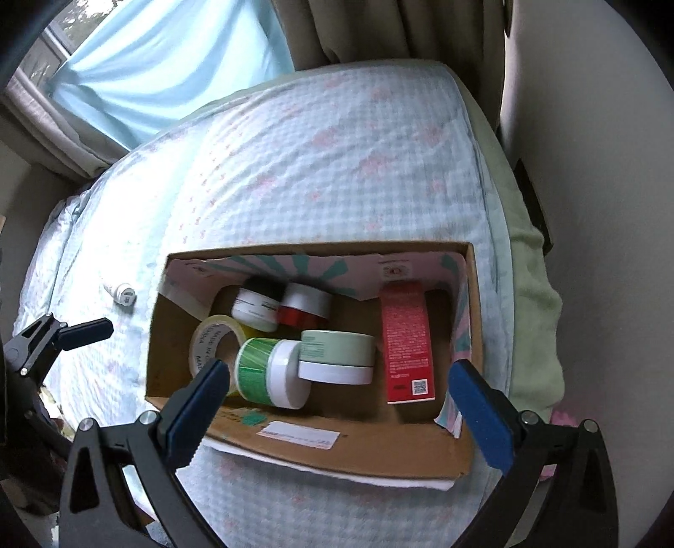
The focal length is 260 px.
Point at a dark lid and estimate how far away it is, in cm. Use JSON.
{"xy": [270, 288], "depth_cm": 26.9}
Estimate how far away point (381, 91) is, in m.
0.380
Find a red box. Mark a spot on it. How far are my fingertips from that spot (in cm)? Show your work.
Where the fingertips would meet: at (339, 356), depth ≈ 12.9 cm
Red box: at (408, 356), depth ≈ 20.6 cm
Forward = object depth − fingertip depth = 20.6 − 12.9 = 7.7 cm
Right of the fingertips ≈ 5.8 cm
Down from the fingertips ≈ 2.4 cm
Distance = √(forward² + right² + down²) = √(7.7² + 5.8² + 2.4²) = 9.9 cm
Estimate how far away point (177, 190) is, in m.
0.448
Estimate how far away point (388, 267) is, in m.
0.210
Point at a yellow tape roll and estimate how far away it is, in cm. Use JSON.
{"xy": [214, 328], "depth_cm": 28.0}
